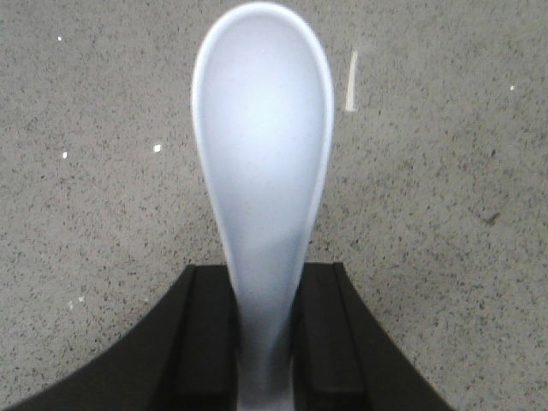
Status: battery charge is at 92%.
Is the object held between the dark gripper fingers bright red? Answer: No, it is pale white or light grey.
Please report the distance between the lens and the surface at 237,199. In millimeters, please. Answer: About 115 mm.
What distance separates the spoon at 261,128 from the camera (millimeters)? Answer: About 112 mm.
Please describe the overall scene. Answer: A pale, smooth, spoon-shaped object extends upward from between two dark gripper fingers at the bottom of the view. Behind it lies a grey-brown speckled surface with dark flecks. A few bright spots and a short bright streak appear on that surface.
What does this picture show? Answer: The picture shows a pale spoon-like object held by a dark gripper above a speckled grey-brown surface.
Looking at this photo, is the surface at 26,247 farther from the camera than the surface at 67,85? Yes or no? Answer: No.
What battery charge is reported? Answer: The reported charge is 92%.
